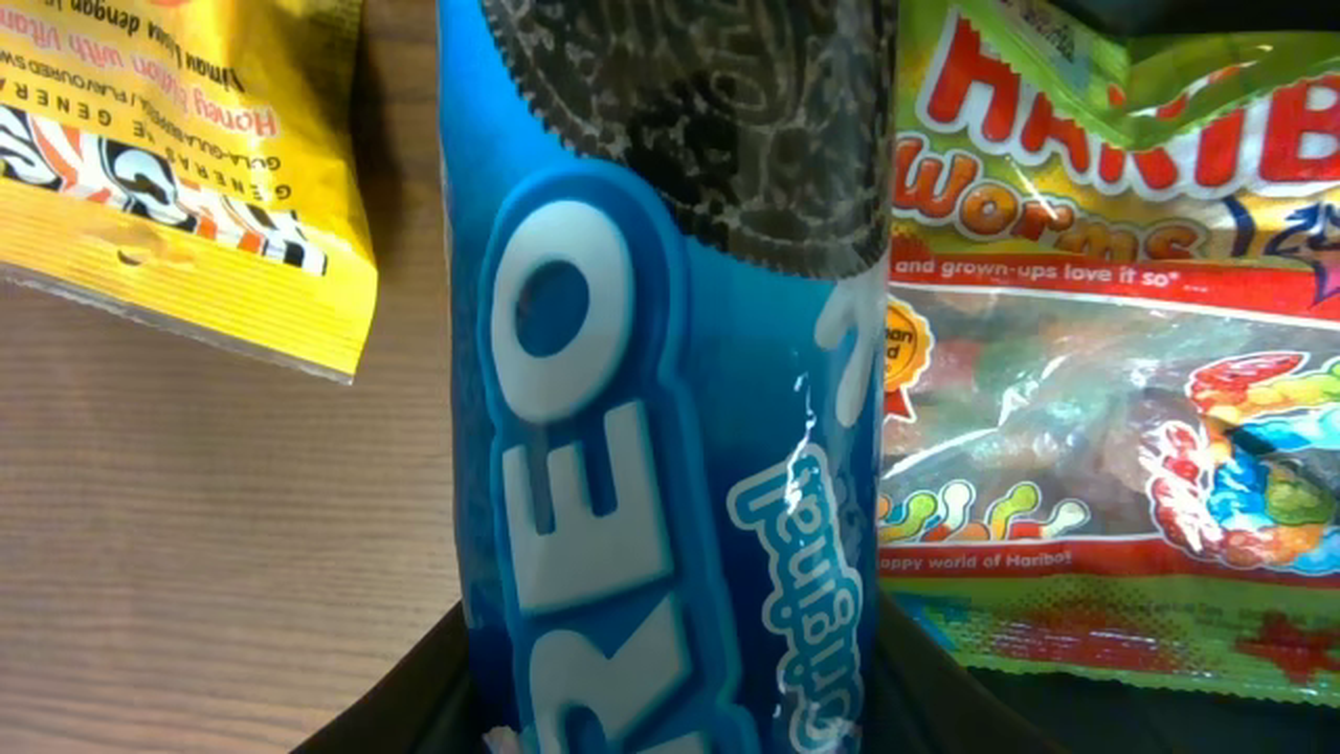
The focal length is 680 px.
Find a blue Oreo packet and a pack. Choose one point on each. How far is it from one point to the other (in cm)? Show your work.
Blue Oreo packet: pixel (666, 149), depth ≈ 5.4 cm
Pack: pixel (1110, 520), depth ≈ 15.2 cm
Offset in the image plane ≈ 11.3 cm
Depth offset = 15.2 - 5.4 = 9.8 cm
Distance = √(offset in the image plane² + depth offset²) = √(11.3² + 9.8²) = 15.0 cm
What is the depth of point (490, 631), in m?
0.065
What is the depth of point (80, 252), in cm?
16.5
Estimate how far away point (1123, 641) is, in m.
0.151
